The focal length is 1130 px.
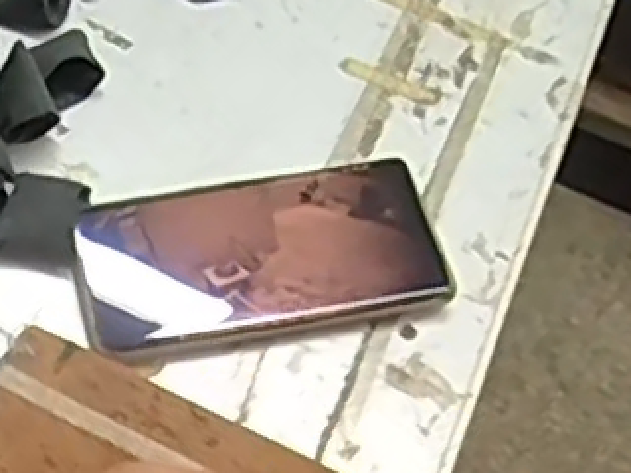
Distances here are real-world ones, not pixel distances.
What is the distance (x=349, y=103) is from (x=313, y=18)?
0.179ft

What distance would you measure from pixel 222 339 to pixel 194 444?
0.160 feet

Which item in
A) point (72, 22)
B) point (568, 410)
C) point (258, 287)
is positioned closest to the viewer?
point (258, 287)

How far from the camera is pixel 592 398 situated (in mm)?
1397

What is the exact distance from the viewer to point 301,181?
0.527 metres

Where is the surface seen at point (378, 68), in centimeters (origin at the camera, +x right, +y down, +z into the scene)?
(3.1, -8.5, 58.7)

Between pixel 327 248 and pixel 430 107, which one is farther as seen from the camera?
pixel 430 107

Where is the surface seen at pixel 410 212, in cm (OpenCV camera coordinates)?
(4.1, -1.1, 52.8)

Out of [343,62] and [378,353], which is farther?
[343,62]

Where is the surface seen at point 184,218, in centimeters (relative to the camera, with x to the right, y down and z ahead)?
(-5.8, -0.8, 50.3)

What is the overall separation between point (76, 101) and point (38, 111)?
0.174 ft

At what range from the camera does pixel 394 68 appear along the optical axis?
1.930ft

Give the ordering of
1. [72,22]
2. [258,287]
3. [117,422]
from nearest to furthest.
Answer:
[117,422]
[258,287]
[72,22]

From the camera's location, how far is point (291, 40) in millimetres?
588

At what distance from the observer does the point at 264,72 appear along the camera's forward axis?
0.574m

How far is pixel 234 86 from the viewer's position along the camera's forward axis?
56.6 centimetres

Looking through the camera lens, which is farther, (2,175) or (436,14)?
(436,14)

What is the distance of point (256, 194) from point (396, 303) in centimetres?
7.9

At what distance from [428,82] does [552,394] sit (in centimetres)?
86.4

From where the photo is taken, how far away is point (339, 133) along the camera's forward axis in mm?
562

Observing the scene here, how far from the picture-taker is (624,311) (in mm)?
1458

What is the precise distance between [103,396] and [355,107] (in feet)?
0.669

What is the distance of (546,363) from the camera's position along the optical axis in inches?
55.27
